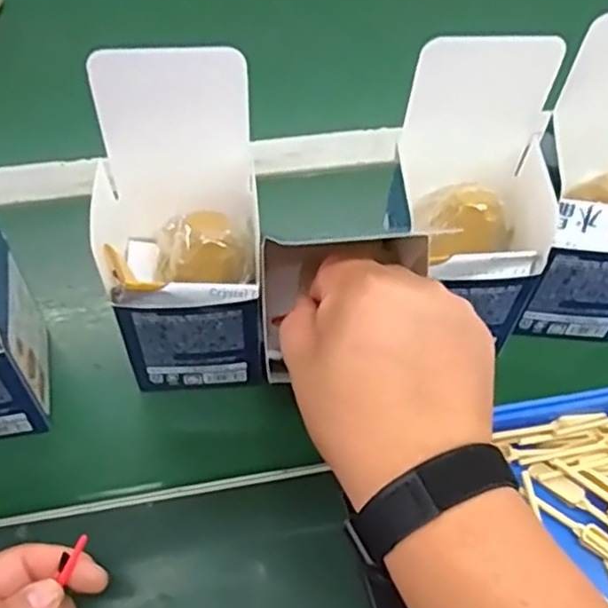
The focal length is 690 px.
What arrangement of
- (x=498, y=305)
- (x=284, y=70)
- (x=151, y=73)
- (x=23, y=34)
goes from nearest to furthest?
(x=151, y=73)
(x=498, y=305)
(x=23, y=34)
(x=284, y=70)

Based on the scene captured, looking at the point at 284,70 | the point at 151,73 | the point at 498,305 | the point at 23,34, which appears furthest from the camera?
the point at 284,70

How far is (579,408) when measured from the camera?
42.0 cm

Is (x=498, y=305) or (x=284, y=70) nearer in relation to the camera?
(x=498, y=305)

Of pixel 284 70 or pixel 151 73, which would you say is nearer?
pixel 151 73

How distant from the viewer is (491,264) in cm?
41.2

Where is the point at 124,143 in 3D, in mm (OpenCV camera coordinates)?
(-100, -87, 406)

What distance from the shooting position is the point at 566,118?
1.460ft

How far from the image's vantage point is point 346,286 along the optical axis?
29.9 centimetres

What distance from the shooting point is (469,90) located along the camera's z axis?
0.405 m

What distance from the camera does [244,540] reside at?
15.48 inches

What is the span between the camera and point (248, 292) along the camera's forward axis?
1.286ft

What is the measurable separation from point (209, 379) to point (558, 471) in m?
0.228

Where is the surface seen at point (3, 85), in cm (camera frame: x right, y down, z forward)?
(-27.6, -19.5, 67.3)

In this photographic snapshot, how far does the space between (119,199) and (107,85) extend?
0.074 m

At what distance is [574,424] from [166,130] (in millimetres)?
298

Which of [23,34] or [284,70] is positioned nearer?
[23,34]

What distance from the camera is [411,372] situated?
0.279m

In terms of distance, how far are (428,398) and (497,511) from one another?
0.052 metres

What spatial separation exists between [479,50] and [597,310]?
0.191 meters

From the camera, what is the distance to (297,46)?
788 mm

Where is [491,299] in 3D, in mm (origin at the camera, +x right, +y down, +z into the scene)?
(114, -1, 422)

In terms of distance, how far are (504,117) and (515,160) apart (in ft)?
0.110
